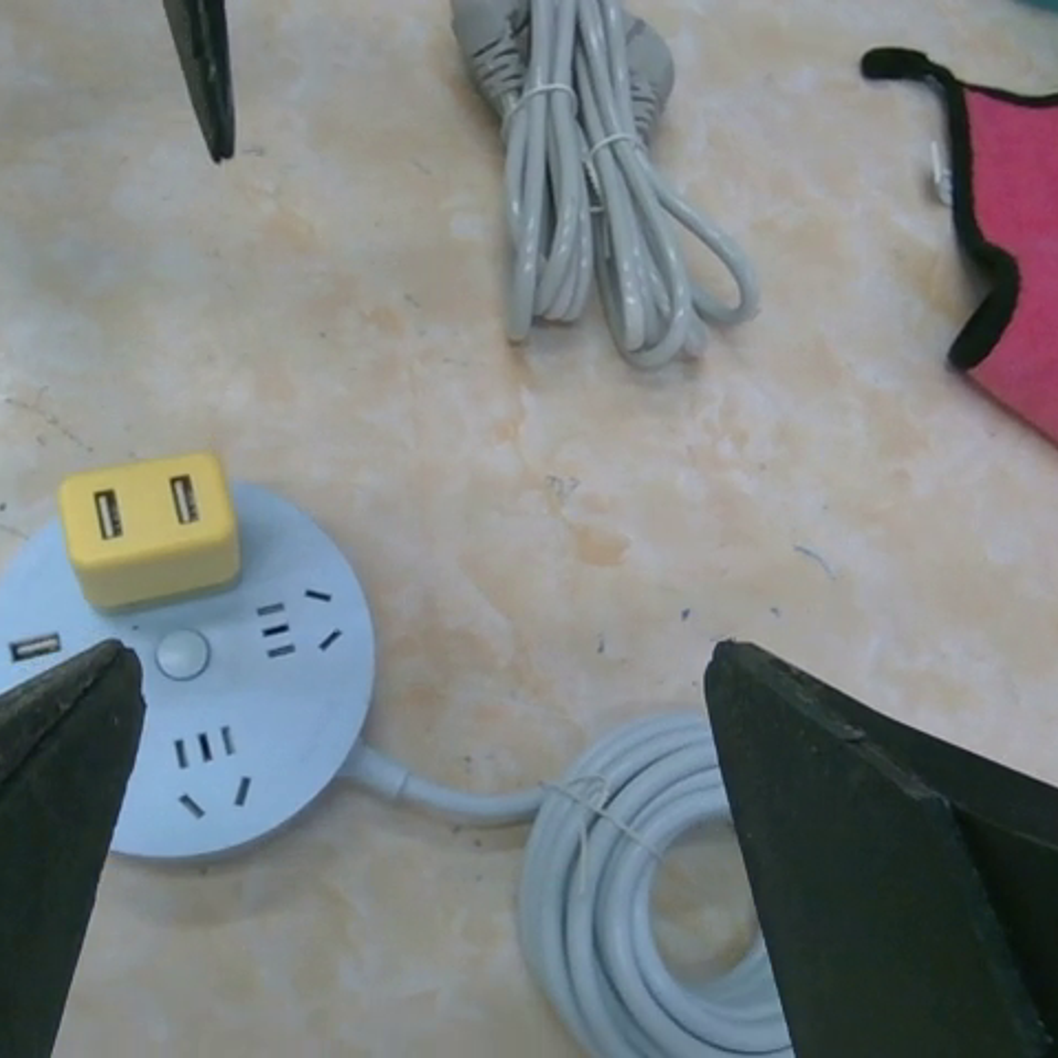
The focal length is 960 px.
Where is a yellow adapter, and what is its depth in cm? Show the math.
Pixel: (146, 512)
Opposite edges: (65, 546), (234, 516)
Apparent size = √((234 - 65)² + (546 - 516)²) = 172 px
Actual size ≈ 4.0 cm
Distance = focal length × actual size / apparent size = 960 × 4.0 / 172 = 22.3 cm
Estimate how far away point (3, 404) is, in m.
0.307
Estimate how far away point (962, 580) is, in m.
0.363
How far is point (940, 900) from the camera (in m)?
0.082
